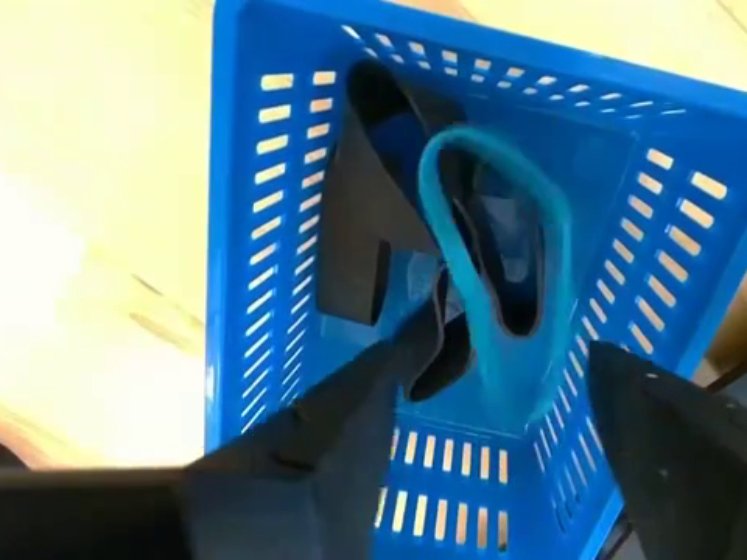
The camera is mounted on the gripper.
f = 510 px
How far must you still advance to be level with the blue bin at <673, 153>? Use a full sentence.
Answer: The remaining forward travel before the fingers are even with the blue bin at <673, 153> is 3.9 centimetres.
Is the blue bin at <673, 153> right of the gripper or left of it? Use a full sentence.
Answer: Measured against the claw, the blue bin at <673, 153> lies right.
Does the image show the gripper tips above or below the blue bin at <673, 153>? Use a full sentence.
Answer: In the image, the gripper tips are below the blue bin at <673, 153>.
